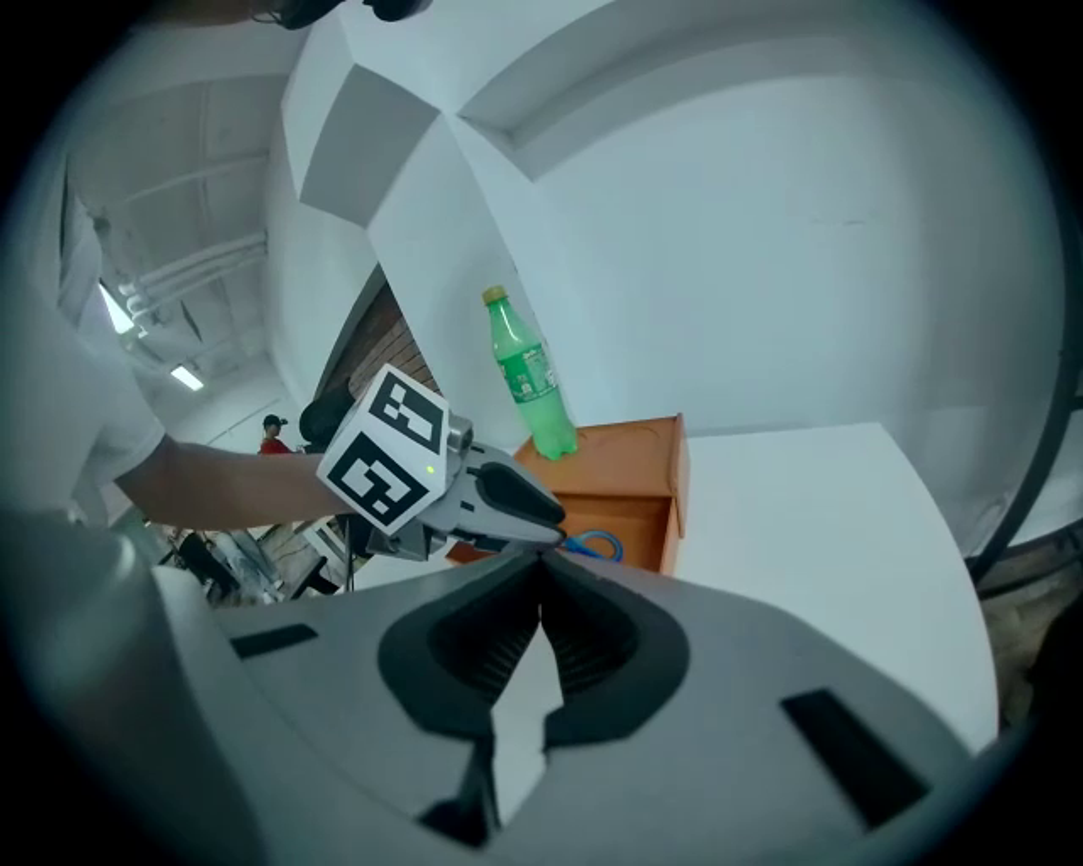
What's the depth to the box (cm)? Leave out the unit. 25.9
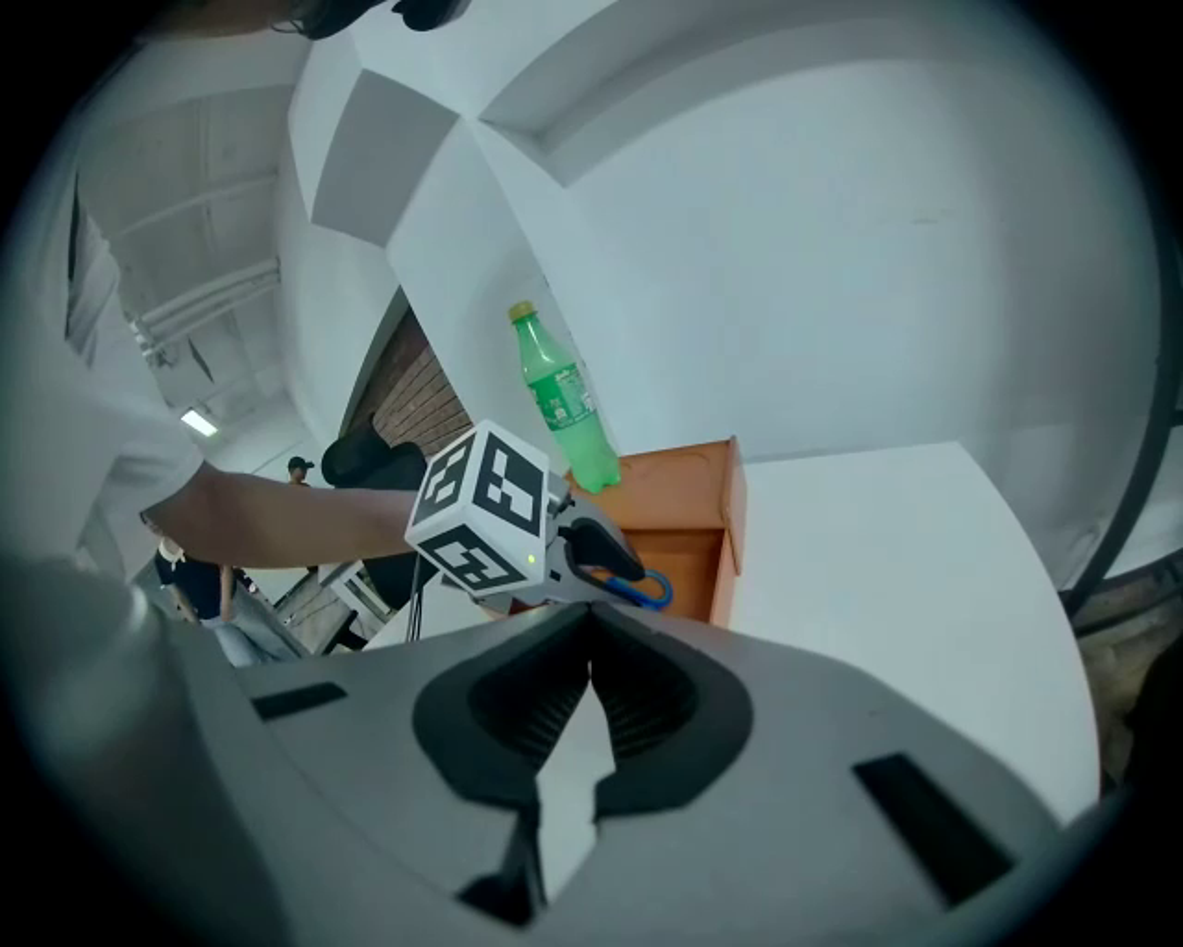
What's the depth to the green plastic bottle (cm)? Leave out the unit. 28.8
